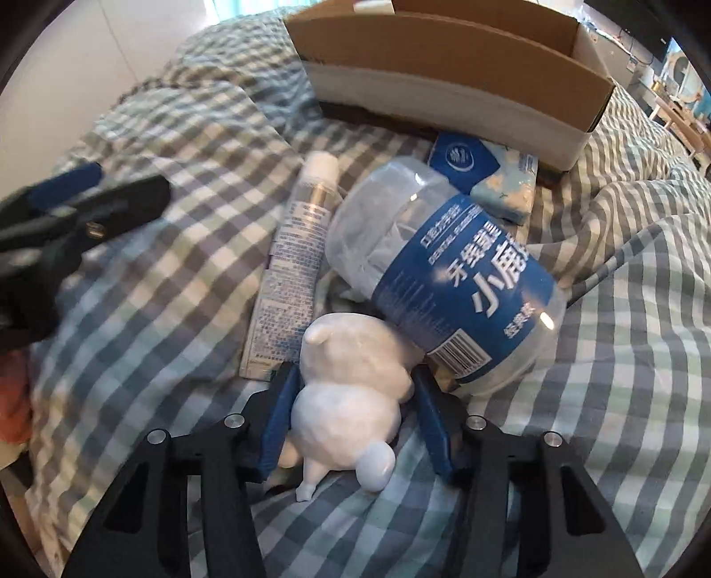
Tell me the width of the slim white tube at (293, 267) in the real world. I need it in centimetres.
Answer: Approx. 2.7 cm.
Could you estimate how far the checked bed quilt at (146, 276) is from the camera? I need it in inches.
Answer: Approx. 4.2 in.
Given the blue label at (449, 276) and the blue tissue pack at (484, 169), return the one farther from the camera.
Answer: The blue tissue pack.
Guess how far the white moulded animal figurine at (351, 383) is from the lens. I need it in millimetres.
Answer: Approx. 102 mm.
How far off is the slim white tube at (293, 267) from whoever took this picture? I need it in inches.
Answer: Approx. 5.3 in.
